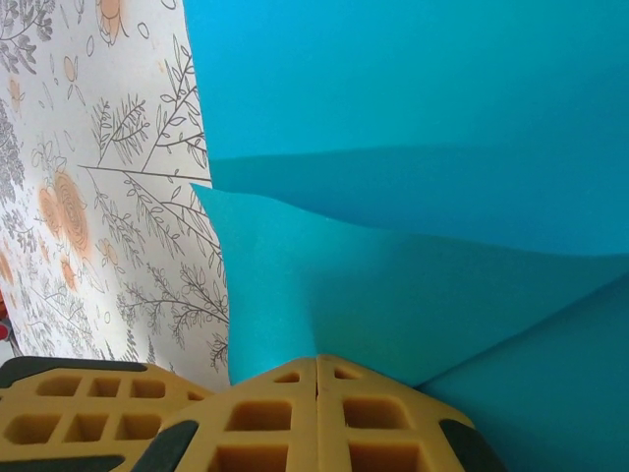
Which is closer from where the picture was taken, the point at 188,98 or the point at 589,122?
the point at 589,122

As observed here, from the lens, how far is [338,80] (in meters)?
0.069

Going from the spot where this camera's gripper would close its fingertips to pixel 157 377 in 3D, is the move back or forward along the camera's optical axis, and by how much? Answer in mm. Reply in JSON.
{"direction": "forward", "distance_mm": 29}

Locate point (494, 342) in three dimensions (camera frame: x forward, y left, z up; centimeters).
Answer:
(6.3, -2.9, -1.7)

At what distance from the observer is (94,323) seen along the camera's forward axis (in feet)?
0.734

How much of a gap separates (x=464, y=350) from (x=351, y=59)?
2.12 inches

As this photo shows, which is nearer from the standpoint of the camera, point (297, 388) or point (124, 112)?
point (297, 388)

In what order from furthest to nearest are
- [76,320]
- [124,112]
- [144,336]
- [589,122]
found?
[76,320]
[144,336]
[124,112]
[589,122]

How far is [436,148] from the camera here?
6.2 cm

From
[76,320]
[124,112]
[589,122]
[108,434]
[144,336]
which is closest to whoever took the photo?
[589,122]

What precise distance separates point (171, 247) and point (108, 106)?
5.6 cm

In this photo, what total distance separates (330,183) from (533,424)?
55 millimetres

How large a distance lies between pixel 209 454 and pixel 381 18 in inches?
2.81

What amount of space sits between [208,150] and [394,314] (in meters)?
0.063

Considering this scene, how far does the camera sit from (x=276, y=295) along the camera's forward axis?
98mm

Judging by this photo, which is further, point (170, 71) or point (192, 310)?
point (192, 310)

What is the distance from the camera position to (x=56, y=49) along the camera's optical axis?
0.508ft

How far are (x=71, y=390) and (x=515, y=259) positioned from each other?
0.125 m

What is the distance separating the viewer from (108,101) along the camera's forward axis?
5.33 inches

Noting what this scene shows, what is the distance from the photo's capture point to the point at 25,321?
40.9 centimetres

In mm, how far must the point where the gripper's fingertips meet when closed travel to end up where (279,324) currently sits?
16

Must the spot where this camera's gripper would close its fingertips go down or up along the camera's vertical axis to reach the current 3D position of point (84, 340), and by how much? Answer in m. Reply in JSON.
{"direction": "down", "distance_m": 0.036}

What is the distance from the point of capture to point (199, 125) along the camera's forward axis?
0.102 metres

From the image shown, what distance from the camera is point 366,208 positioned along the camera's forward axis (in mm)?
72

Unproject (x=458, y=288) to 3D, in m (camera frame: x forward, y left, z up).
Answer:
(0.064, -0.024, -0.009)

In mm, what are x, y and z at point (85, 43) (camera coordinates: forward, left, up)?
(136, 82, 68)

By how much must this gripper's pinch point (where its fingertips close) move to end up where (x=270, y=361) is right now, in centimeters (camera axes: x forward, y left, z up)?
(1.4, 1.3, -0.1)
